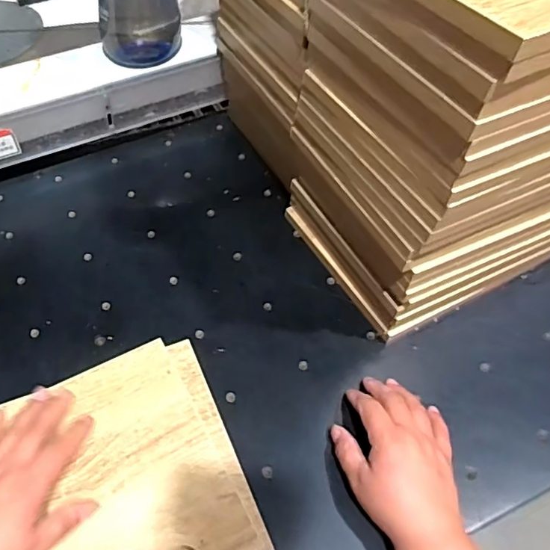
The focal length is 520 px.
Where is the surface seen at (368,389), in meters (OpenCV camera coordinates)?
(0.084, 0.107, 0.538)

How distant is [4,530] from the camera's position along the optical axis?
360 millimetres

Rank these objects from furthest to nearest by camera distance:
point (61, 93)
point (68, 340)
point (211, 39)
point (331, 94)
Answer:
point (211, 39) → point (61, 93) → point (68, 340) → point (331, 94)

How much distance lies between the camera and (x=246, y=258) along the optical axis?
626mm

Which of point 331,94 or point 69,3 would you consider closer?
point 331,94

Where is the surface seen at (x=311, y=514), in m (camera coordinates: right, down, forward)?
(0.026, 0.206, 0.489)

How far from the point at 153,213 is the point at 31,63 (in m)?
0.272

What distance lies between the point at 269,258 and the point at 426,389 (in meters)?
0.214

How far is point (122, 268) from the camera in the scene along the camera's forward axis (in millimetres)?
603

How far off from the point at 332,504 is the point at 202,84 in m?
0.527

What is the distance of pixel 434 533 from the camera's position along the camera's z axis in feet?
1.436

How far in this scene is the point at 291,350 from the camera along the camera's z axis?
573 millimetres

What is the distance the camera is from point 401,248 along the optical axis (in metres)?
0.477

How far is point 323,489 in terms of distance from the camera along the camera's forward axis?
0.499m

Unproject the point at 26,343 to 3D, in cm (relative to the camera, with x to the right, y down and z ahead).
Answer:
(-27.5, 7.5, 54.2)

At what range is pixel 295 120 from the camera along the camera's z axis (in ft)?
1.821

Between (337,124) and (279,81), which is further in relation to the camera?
(279,81)

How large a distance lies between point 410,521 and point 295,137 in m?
0.371

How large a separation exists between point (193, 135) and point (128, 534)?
20.43 inches

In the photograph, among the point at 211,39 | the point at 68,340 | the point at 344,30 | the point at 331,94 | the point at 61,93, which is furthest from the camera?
the point at 211,39

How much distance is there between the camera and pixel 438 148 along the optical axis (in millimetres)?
396

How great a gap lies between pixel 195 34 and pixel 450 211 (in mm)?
459
